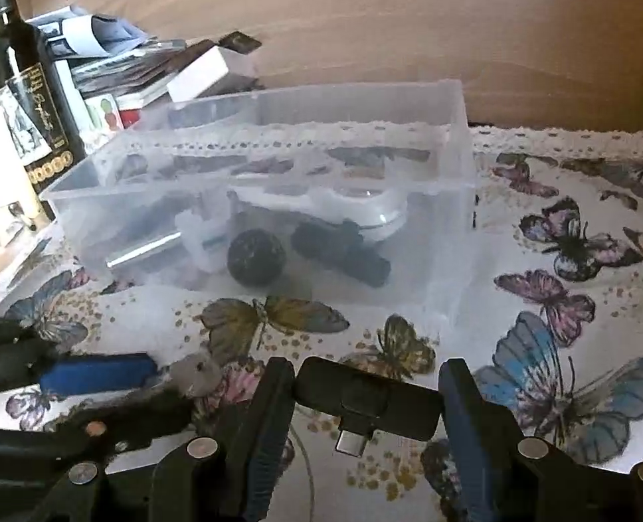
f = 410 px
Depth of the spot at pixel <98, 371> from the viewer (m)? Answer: Somewhere near 0.159 metres.
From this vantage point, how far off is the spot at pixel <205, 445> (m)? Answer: Roughly 0.078 metres.
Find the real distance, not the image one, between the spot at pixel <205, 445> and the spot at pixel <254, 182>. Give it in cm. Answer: Looks like 11.9 centimetres.
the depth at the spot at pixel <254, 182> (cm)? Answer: The depth is 17.2 centimetres.
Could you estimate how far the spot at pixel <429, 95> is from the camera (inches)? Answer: The depth is 10.6 inches.
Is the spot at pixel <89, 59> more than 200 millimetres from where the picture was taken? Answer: yes
